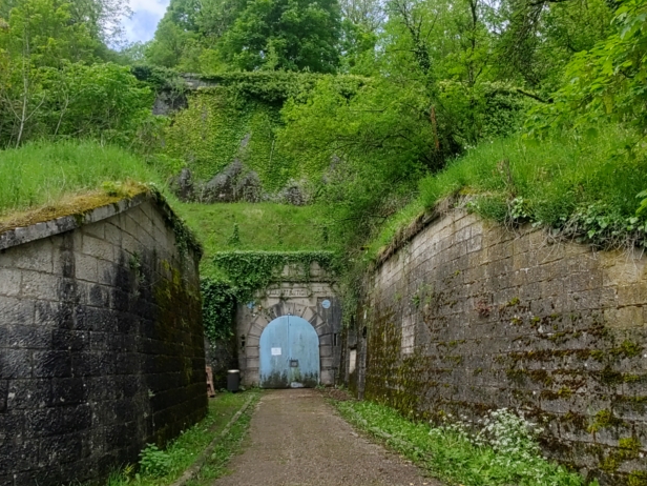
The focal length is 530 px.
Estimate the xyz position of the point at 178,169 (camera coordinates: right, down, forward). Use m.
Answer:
(-3.97, -2.00, 14.26)

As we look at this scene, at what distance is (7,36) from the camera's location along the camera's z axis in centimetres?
1434

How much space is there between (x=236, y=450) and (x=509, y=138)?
6305mm

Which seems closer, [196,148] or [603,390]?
[603,390]

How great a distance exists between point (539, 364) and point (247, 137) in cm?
1917

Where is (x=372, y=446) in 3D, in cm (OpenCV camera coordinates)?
(64, 268, 714)

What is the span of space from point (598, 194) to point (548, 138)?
1399 mm

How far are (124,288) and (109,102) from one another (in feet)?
28.3

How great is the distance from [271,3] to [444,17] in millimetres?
19508

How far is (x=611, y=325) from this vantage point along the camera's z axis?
460 centimetres

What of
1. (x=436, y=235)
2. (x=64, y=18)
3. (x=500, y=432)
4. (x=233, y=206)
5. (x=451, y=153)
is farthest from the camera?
(x=233, y=206)

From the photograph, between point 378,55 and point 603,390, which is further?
point 378,55

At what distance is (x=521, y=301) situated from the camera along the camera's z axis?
19.1 feet

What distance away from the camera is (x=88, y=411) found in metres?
4.78

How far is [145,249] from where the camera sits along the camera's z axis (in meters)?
6.58

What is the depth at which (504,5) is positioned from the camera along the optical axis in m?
10.3

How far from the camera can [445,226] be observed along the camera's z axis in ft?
26.2

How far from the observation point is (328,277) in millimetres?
17855

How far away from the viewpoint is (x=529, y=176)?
6.12 metres

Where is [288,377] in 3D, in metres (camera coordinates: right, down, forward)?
(-1.17, 4.37, 17.48)

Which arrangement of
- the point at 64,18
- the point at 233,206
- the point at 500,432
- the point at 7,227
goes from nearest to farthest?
1. the point at 7,227
2. the point at 500,432
3. the point at 64,18
4. the point at 233,206

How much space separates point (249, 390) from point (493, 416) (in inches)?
462

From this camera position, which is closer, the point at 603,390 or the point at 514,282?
the point at 603,390
